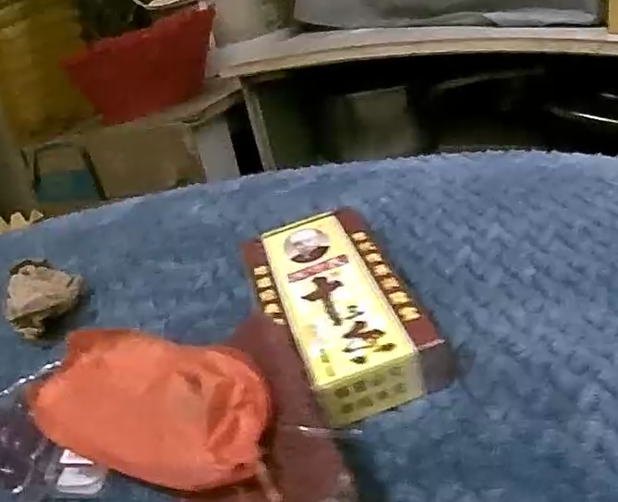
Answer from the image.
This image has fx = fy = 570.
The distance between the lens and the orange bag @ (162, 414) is 178 mm.
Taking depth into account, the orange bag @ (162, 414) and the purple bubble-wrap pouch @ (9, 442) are 114 mm apart.
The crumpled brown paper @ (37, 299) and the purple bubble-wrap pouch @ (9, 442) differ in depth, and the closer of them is the purple bubble-wrap pouch.
